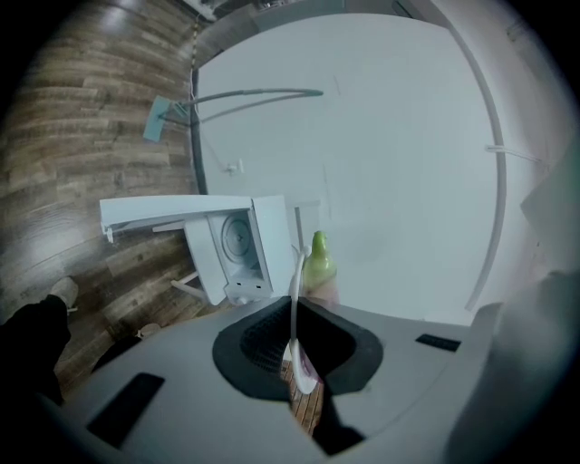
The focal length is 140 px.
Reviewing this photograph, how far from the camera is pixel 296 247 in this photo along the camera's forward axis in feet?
2.48

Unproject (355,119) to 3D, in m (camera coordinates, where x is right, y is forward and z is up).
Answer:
(0.306, 0.506, 0.532)

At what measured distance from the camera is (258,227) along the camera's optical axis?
0.42 m

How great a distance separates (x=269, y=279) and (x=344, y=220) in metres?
0.46

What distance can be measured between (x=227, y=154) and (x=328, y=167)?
60.8 centimetres

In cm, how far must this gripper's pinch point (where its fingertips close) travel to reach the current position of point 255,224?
34.3

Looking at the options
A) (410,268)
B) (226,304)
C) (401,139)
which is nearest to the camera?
(401,139)

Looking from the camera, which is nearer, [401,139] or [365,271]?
[401,139]

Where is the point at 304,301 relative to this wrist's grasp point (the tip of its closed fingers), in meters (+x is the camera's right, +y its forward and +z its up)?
(0.002, -0.013, 0.000)

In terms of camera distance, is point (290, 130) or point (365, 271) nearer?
point (290, 130)

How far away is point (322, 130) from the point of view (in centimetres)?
56.6

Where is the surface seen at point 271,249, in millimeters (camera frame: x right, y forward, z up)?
(-72, 494, -68)

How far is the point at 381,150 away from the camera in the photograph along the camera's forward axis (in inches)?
20.49

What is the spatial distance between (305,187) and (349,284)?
622 mm

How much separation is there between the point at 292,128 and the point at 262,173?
0.938 feet

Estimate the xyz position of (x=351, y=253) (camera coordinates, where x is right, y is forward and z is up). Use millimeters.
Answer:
(329, 710, -122)

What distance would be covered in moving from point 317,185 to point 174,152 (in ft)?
3.11

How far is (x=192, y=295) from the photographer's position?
29.72 inches

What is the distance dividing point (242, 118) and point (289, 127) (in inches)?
12.12

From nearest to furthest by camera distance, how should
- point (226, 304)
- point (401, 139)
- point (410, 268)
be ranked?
point (401, 139) < point (410, 268) < point (226, 304)

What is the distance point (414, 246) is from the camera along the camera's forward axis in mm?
595

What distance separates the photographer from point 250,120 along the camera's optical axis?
634mm

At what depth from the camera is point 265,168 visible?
697mm

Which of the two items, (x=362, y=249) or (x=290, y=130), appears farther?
(x=362, y=249)

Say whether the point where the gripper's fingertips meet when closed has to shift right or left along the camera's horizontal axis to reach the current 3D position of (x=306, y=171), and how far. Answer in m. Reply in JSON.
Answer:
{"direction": "right", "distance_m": 0.070}

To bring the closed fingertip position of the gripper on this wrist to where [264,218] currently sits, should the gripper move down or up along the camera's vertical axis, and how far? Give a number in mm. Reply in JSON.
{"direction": "up", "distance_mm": 95}

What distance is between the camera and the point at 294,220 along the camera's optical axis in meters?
0.72
